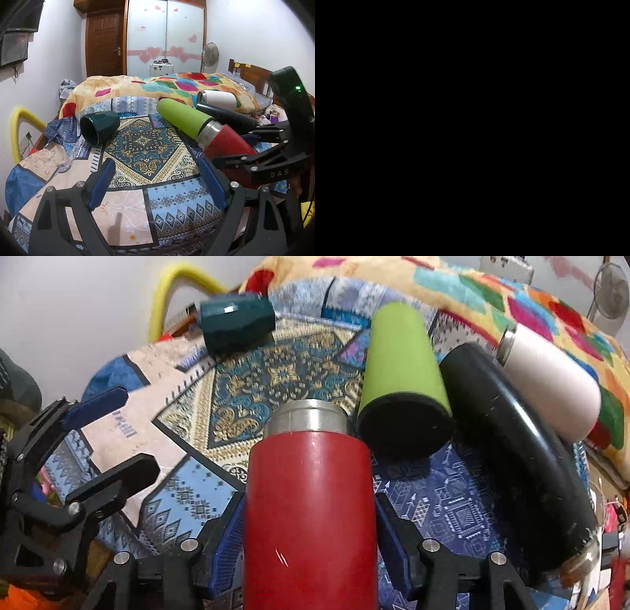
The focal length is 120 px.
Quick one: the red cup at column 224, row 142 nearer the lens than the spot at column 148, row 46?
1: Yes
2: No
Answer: 1: Yes
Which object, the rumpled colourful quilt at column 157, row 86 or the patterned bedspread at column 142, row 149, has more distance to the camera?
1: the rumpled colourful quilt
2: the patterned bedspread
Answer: 1: the rumpled colourful quilt
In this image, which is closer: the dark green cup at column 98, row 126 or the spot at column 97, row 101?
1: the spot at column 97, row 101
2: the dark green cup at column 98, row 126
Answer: 2: the dark green cup at column 98, row 126
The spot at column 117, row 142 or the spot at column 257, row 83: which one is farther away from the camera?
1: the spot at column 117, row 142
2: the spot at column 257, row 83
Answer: 2: the spot at column 257, row 83
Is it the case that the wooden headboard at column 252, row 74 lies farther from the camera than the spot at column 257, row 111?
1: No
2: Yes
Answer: 2: Yes
